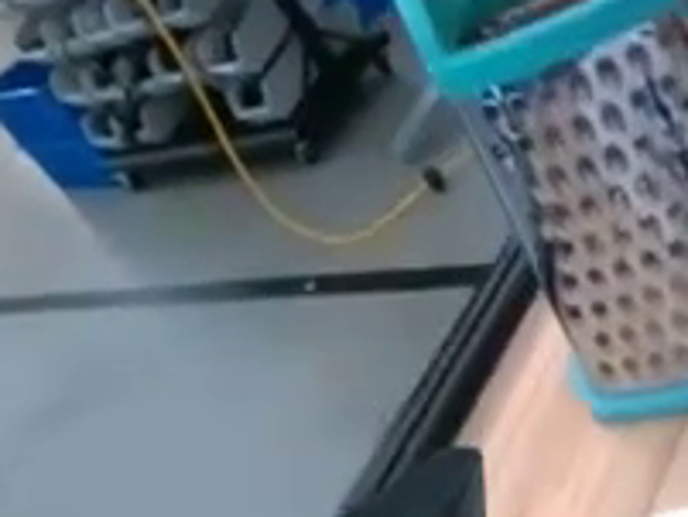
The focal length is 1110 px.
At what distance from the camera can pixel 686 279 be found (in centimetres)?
45.8

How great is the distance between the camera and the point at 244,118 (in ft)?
10.68

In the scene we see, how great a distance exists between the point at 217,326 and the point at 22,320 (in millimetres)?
904

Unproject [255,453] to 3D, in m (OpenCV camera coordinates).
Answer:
(-0.168, 0.396, 2.318)

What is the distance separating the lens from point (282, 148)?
3286 millimetres

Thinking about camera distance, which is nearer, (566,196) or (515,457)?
(566,196)

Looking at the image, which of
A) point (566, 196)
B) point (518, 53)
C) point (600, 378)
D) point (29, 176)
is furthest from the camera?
point (29, 176)

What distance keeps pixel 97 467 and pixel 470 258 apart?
949mm

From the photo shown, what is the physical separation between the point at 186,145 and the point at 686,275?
313.5 cm

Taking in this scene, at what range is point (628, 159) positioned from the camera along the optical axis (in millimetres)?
438

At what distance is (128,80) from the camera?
3.45 m

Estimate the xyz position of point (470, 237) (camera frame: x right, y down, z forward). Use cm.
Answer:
(28.8, -4.5, 248.8)

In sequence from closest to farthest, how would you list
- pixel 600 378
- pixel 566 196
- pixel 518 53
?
pixel 518 53
pixel 566 196
pixel 600 378

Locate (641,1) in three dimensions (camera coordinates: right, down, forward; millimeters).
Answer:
(109, -95, 400)

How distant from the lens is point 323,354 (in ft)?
8.05

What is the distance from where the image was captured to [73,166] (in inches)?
157.72

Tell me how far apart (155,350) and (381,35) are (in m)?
1.21

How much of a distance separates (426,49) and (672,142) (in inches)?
4.10

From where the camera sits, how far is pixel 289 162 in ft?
10.84

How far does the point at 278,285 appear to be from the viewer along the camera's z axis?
2.81 metres

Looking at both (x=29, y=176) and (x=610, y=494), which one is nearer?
(x=610, y=494)

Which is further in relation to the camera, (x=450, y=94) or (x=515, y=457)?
(x=515, y=457)

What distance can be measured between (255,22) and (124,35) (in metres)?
0.36
